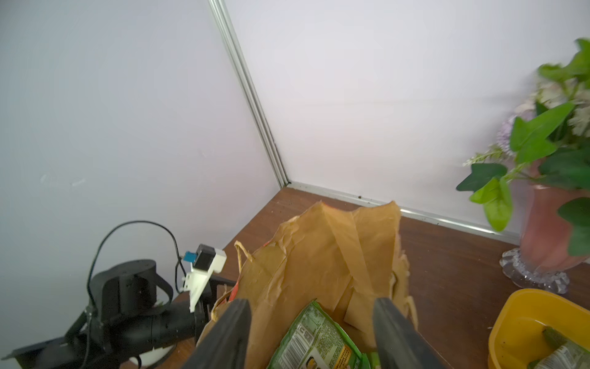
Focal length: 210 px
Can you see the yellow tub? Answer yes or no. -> yes
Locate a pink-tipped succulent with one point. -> I can't answer that: there isn't a pink-tipped succulent in the photo.
